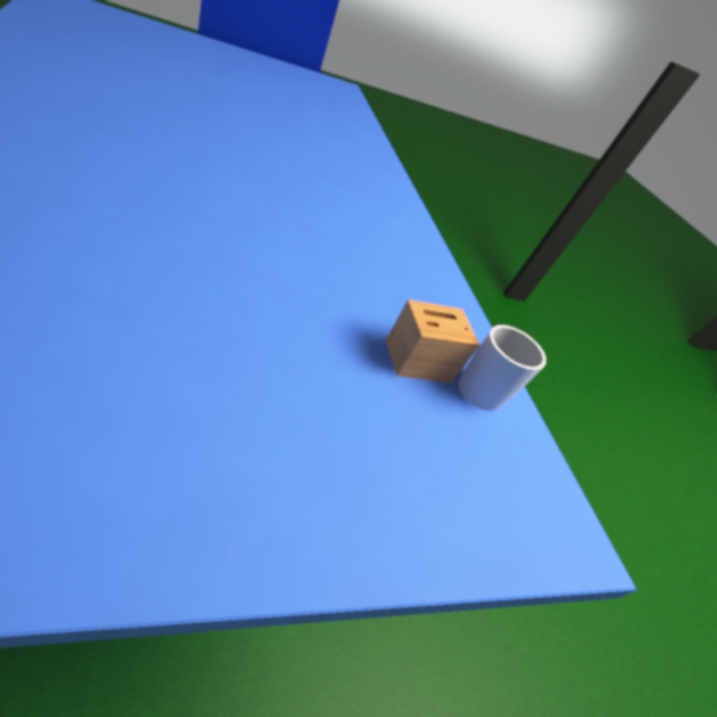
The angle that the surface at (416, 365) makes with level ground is 90 deg.
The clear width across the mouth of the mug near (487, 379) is 6.9cm.
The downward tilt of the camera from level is 41 deg.
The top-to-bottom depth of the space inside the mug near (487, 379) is 8.7cm.
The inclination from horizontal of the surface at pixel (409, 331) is 90 deg.
